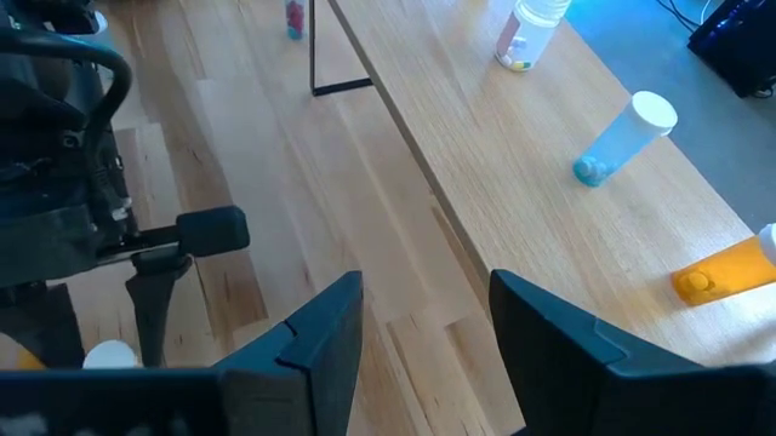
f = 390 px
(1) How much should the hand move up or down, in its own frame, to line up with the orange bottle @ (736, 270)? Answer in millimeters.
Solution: Down: 41 mm
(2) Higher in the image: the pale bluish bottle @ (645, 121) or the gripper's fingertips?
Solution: The pale bluish bottle @ (645, 121)
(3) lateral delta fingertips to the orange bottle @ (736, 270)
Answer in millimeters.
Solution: Right: 167 mm
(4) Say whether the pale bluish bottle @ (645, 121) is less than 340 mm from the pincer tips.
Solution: Yep
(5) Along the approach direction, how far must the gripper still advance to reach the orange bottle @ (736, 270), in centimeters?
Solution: About 8.5 cm
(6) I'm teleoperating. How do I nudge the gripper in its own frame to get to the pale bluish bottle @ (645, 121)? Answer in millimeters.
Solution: Right: 123 mm / up: 31 mm / forward: 120 mm
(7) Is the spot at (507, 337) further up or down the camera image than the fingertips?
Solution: Down
